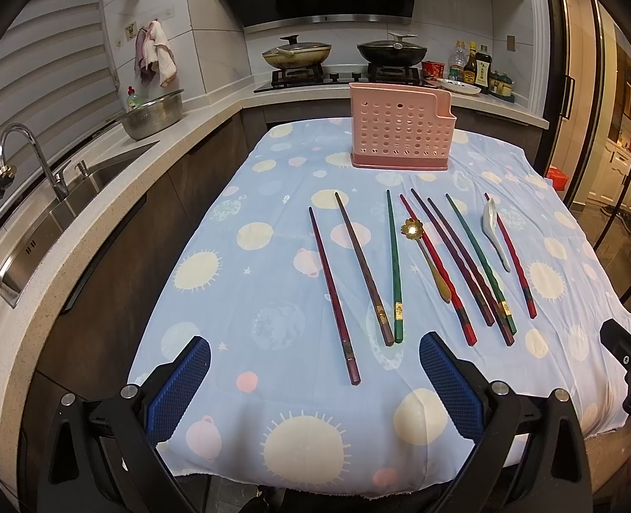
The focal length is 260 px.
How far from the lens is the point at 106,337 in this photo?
338mm

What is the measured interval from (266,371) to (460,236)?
0.911ft

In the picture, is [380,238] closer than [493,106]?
Yes

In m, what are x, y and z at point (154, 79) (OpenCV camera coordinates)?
(-0.660, -0.735, 0.714)

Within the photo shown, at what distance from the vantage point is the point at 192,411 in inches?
6.81

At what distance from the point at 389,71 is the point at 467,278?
3.654 ft

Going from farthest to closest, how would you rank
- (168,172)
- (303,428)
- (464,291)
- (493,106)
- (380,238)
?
(493,106)
(168,172)
(380,238)
(464,291)
(303,428)

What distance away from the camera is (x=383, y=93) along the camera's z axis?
329 millimetres

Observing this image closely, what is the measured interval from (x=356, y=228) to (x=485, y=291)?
173 mm

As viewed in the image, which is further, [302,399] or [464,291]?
[464,291]

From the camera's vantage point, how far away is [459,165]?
43.3 cm

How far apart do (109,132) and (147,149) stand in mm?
557

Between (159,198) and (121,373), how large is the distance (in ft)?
1.271

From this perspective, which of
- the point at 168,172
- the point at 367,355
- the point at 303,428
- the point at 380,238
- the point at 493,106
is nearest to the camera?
the point at 303,428

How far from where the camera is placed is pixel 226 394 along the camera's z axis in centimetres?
18.6

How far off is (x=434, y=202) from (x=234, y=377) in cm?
34.2

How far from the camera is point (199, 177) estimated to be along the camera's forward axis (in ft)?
2.149

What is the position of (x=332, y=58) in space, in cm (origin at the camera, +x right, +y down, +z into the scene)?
(9.9, -110.0, 111.1)

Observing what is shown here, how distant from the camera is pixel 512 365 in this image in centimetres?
17.3

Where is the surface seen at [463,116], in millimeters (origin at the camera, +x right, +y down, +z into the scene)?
(577, -548, 768)

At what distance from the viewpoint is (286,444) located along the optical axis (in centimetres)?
15.5

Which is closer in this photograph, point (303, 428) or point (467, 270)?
point (303, 428)

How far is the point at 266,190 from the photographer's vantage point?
1.303 feet
